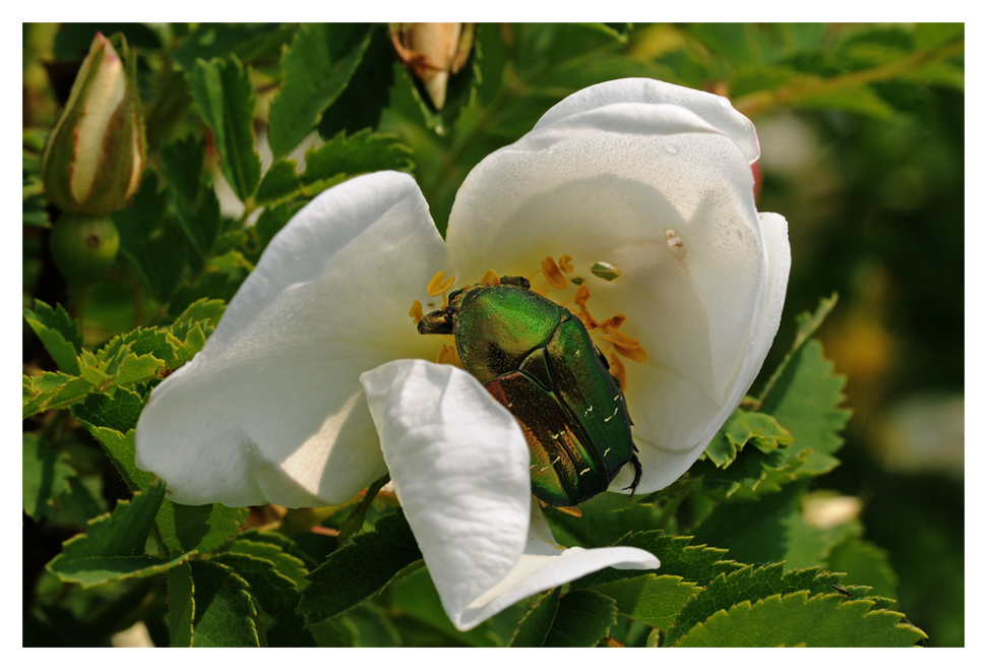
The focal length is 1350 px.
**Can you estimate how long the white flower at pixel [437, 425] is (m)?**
0.05

